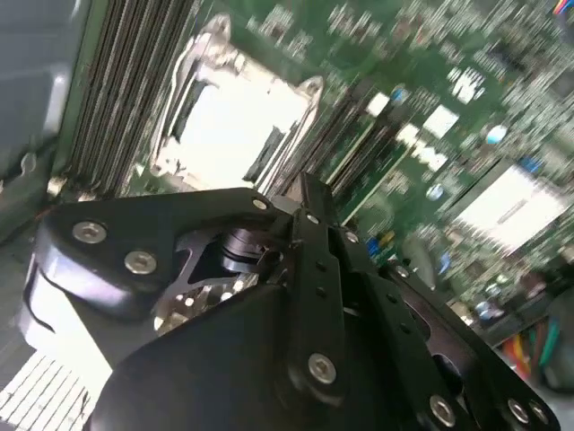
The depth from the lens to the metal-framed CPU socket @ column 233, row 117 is 19.4 centimeters.
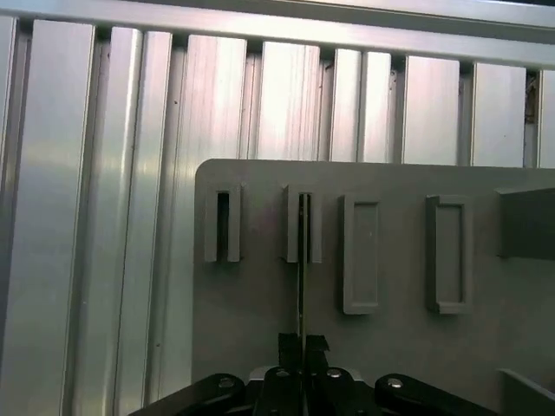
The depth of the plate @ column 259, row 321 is 17.1 centimeters.
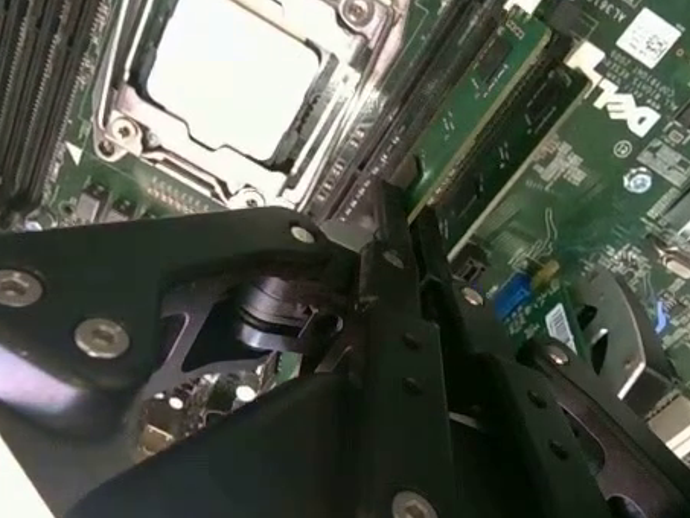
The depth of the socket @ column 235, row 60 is 17.3 centimeters.
